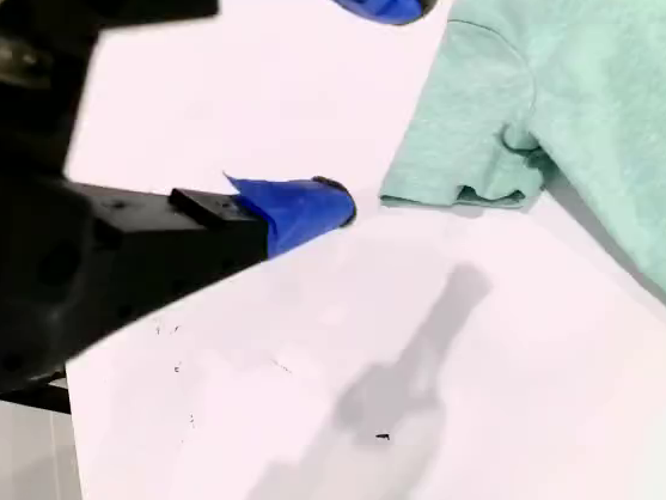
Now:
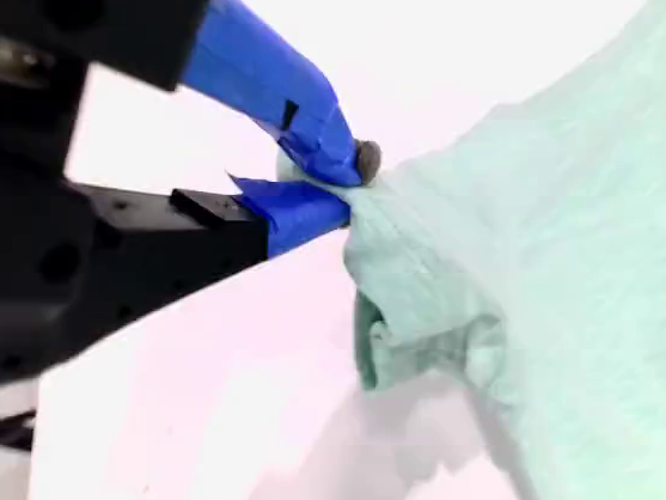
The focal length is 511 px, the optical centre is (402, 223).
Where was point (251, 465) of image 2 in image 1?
[251, 326]
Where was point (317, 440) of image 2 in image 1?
[306, 293]
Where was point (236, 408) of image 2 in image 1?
[234, 289]
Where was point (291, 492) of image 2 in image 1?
[286, 334]
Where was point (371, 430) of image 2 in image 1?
[349, 273]
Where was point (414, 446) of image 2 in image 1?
[384, 273]
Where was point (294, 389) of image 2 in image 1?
[284, 263]
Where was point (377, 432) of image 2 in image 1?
[354, 273]
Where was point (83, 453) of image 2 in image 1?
[94, 360]
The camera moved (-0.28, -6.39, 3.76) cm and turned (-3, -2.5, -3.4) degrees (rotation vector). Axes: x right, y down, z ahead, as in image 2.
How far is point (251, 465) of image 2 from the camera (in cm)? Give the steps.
Match in image 1: (251, 326)
Lens distortion: too large to triangulate
Depth ≈ 19.2 cm
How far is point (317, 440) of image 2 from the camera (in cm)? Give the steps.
Match in image 1: (306, 293)
Lens distortion: too large to triangulate
Depth ≈ 18.0 cm
